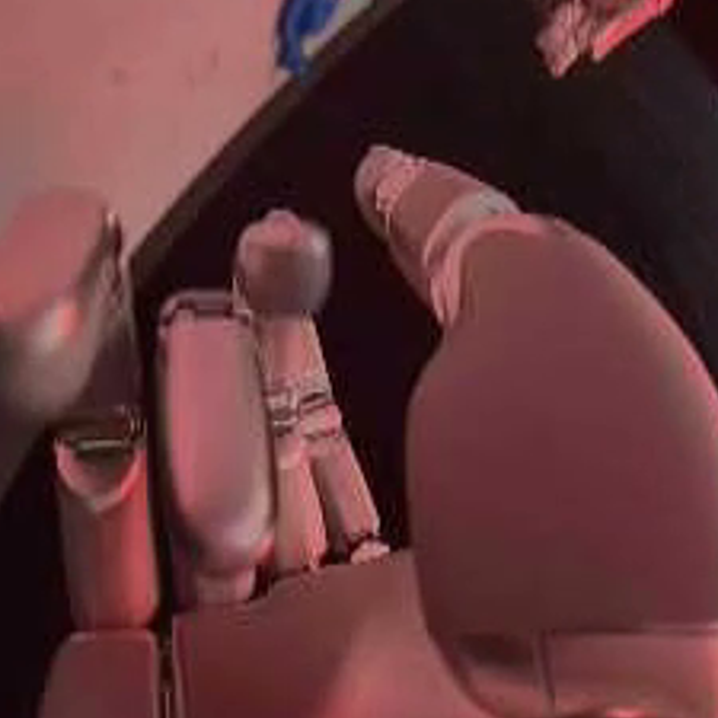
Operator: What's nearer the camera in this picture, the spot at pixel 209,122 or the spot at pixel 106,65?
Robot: The closer one is the spot at pixel 106,65.
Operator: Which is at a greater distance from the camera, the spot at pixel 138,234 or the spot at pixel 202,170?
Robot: The spot at pixel 202,170, by depth.
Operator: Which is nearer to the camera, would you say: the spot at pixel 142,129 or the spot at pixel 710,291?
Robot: Pretty sure it's the spot at pixel 142,129.
